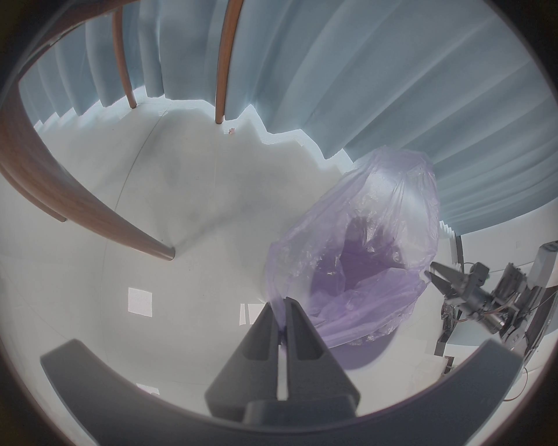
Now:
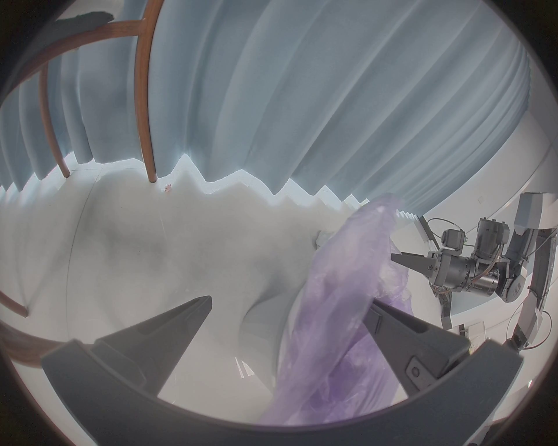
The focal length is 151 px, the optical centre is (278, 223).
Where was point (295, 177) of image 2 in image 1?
[348, 148]
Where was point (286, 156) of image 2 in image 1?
[346, 125]
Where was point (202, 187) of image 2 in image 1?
[261, 137]
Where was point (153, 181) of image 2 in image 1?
[219, 123]
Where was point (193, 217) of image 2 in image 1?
[250, 159]
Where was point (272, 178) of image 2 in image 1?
[327, 142]
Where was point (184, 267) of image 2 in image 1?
[234, 198]
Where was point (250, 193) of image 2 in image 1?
[304, 153]
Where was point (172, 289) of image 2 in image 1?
[219, 213]
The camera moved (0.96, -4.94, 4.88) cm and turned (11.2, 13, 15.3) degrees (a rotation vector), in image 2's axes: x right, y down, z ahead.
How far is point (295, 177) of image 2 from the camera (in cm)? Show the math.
Match in image 1: (348, 148)
Lens distortion: too large to triangulate
Estimated depth ≈ 58.8 cm
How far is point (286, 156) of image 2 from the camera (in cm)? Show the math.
Match in image 1: (346, 125)
Lens distortion: too large to triangulate
Estimated depth ≈ 41.4 cm
